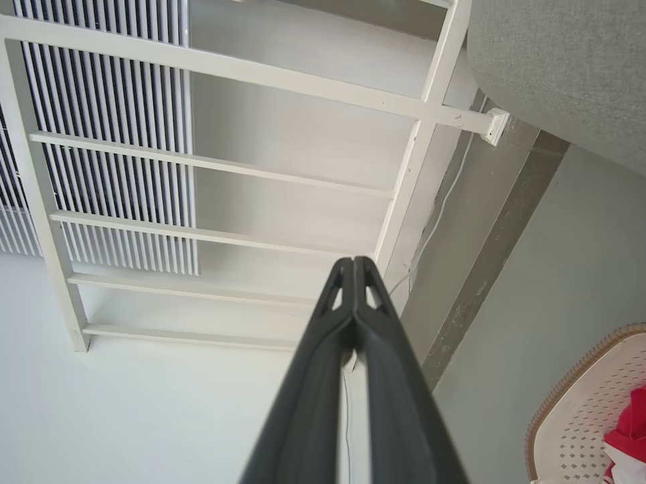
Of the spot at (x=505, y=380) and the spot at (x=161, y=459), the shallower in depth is the spot at (x=505, y=380).
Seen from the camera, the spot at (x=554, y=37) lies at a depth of 21.0 centimeters.
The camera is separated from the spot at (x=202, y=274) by 110.8 centimeters.
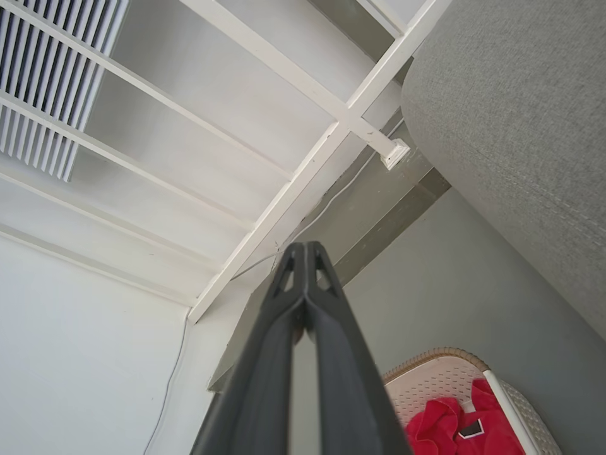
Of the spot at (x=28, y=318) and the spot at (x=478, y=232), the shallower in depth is the spot at (x=478, y=232).
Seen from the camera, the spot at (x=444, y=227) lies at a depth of 64.9 centimeters.
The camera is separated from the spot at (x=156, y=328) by 100.5 centimeters.
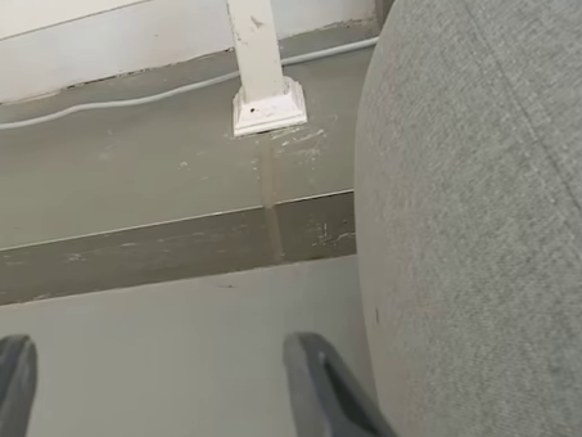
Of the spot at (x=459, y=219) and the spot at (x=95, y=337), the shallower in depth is the spot at (x=459, y=219).
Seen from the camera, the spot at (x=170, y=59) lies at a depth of 85.3 centimeters.
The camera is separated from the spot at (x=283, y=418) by 47.2 centimeters.
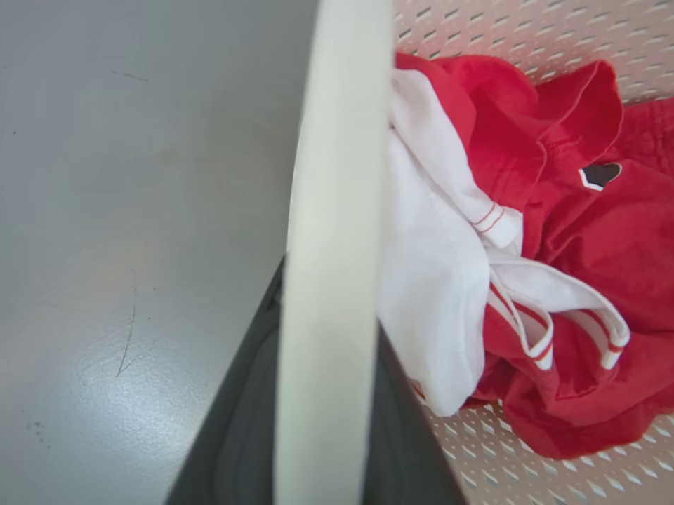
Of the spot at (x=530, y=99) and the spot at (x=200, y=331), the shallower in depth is the spot at (x=530, y=99).
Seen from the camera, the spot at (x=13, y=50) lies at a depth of 13.3 centimeters.
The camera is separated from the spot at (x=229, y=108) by 16.9 centimeters.
